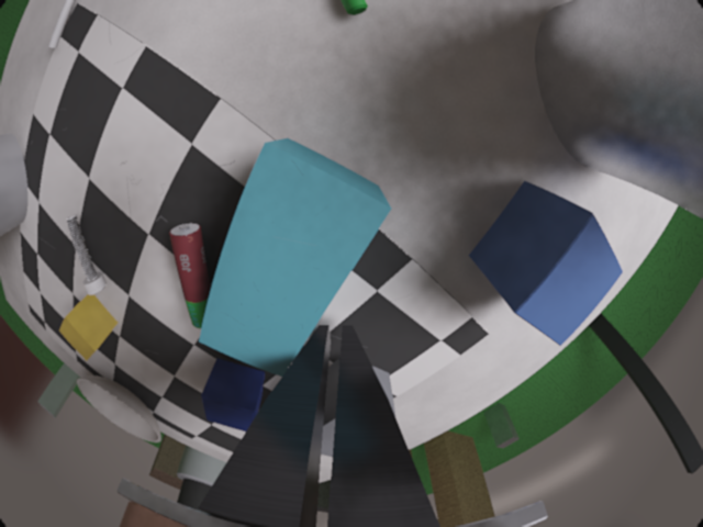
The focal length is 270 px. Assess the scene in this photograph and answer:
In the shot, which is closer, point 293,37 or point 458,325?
point 293,37

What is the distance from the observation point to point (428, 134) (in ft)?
0.30

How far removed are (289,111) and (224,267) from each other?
61mm

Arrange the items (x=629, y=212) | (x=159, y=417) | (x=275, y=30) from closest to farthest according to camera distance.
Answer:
1. (x=275, y=30)
2. (x=629, y=212)
3. (x=159, y=417)

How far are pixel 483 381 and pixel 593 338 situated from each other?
2463mm

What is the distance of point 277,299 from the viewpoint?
0.09m

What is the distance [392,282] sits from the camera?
0.401 ft

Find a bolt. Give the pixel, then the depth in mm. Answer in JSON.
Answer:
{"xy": [92, 278], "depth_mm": 107}

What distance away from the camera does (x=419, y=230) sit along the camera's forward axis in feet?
0.37

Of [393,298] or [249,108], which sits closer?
[249,108]

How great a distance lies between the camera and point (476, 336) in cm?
14.2

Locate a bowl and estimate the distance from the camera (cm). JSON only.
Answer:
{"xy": [120, 410], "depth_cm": 19.1}

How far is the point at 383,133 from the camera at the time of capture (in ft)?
0.30

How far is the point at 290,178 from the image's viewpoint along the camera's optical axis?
0.07m

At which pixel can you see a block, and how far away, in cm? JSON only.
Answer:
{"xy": [288, 253], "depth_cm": 8.0}

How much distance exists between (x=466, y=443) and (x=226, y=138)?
9.376 ft

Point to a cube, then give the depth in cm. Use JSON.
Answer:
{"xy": [548, 260], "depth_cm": 7.4}

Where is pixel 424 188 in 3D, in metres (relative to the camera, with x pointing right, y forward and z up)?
(0.029, 0.103, 0.030)

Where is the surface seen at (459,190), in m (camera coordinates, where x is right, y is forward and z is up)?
(0.045, 0.103, 0.030)

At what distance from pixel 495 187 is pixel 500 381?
0.15 metres

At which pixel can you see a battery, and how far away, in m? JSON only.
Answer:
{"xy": [191, 269], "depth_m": 0.102}

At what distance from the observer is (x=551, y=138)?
0.09 metres
